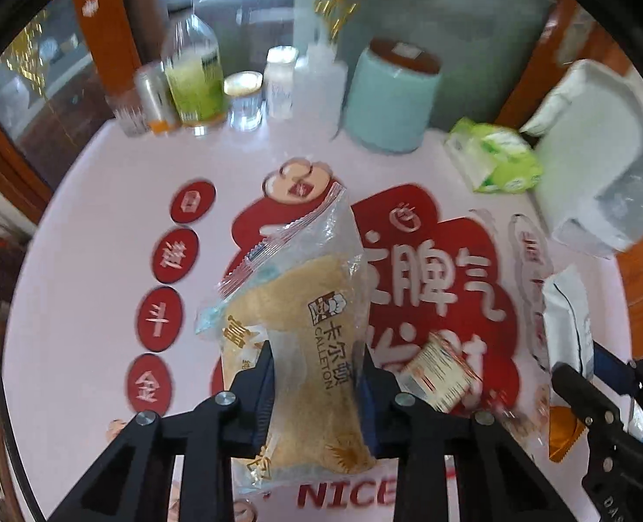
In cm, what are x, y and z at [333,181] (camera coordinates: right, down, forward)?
(1.4, -9.0, 29.7)

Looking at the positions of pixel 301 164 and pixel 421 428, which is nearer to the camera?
pixel 421 428

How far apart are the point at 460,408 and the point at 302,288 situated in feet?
0.70

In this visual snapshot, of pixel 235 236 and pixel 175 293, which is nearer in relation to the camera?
pixel 175 293

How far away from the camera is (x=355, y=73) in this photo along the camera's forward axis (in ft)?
0.86

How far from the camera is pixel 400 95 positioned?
24.8cm

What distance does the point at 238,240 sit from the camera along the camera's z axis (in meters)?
0.26

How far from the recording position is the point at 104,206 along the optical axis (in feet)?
0.86

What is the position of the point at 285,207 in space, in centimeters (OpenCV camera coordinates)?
(-3.7, -5.6, 27.6)

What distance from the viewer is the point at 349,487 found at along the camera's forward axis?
0.17 m

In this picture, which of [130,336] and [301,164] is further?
[301,164]

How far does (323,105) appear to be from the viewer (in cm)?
28.9

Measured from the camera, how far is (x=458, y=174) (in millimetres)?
330

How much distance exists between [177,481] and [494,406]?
1.036 ft

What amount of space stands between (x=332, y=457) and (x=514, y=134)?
1.444 feet

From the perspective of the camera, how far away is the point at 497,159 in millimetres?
269

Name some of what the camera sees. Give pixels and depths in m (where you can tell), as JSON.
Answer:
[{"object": "teal canister", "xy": [393, 104], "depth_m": 0.262}, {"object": "red-printed tablecloth", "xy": [94, 257], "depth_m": 0.232}, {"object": "green drink bottle", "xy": [194, 78], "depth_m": 0.241}, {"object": "clear-wrapped bread packet", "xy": [303, 318]}, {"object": "small snack packet", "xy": [436, 372], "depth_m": 0.206}]

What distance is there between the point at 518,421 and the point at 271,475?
0.835ft
